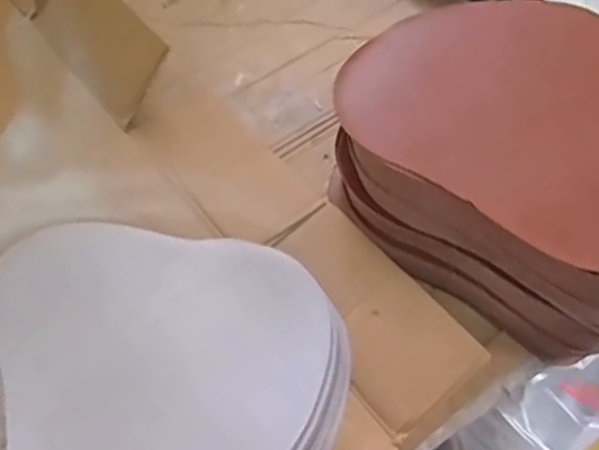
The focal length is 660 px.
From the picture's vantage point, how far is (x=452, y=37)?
27.59 inches

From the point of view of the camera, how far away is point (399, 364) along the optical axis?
2.101ft

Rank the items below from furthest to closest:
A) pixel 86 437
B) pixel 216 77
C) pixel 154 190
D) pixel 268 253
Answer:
1. pixel 216 77
2. pixel 154 190
3. pixel 268 253
4. pixel 86 437

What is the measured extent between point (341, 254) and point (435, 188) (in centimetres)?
12.5

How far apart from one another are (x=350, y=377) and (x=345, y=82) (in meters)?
0.298

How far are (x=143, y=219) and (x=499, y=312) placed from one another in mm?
396

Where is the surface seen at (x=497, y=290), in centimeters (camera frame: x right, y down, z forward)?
(19.6, 6.4, 65.9)

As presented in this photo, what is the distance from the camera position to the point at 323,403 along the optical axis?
0.623m

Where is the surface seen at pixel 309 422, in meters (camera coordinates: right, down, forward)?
(0.009, 0.182, 0.615)

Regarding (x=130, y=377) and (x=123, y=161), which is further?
(x=123, y=161)

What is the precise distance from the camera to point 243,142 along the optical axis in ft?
2.597

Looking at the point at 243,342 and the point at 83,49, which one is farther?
the point at 83,49

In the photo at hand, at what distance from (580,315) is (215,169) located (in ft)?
1.366

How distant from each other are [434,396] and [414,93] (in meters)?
0.302

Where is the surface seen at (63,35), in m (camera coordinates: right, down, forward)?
(-0.310, -0.248, 0.846)

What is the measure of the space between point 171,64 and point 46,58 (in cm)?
16.8

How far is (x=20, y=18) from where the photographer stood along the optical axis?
87.6cm

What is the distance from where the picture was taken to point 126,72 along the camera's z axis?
31.46 inches

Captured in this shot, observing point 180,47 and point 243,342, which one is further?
point 180,47

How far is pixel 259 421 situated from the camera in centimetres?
61.2

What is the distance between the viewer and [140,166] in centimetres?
77.5

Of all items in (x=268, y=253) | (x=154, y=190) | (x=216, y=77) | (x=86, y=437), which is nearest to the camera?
(x=86, y=437)

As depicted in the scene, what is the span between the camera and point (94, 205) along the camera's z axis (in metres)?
0.748
